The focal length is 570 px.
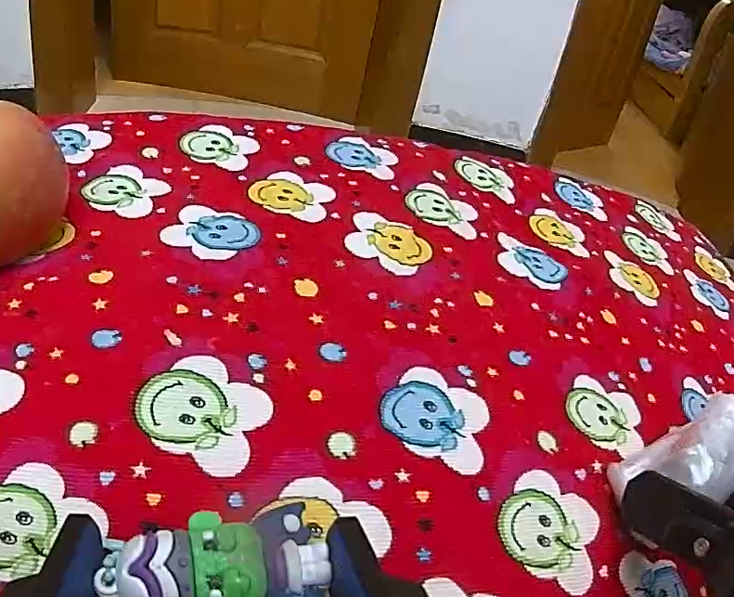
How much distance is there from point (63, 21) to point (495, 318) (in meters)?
1.429

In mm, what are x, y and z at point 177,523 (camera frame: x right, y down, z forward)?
(-46, 55, 127)

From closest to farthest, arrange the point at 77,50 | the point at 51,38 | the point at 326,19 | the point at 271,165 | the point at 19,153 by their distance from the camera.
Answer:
the point at 19,153, the point at 271,165, the point at 51,38, the point at 77,50, the point at 326,19

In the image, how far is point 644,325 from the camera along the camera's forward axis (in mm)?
258

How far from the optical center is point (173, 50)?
1549 millimetres

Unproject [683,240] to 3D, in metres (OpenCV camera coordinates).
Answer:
(0.226, -0.048, 0.358)

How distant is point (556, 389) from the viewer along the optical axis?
0.666 ft

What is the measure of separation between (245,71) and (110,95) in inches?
16.34

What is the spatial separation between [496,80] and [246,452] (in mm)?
1462

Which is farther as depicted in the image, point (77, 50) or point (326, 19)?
point (326, 19)

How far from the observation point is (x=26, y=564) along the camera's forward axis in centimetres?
10.5

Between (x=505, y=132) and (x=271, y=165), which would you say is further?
(x=505, y=132)

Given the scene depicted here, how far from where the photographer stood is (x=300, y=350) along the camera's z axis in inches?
7.20

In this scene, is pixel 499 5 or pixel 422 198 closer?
pixel 422 198

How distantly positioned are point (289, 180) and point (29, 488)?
0.183m

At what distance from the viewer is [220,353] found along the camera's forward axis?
0.173 m

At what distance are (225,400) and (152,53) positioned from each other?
67.36 inches

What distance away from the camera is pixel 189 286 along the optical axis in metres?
0.191

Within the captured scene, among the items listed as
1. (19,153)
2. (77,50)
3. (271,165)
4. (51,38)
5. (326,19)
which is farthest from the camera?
(326,19)

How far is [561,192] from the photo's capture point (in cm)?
33.8

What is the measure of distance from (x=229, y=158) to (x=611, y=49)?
205.1 cm

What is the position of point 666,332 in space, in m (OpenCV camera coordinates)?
(0.154, 0.011, 0.262)

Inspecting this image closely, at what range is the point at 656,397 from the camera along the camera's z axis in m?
0.219
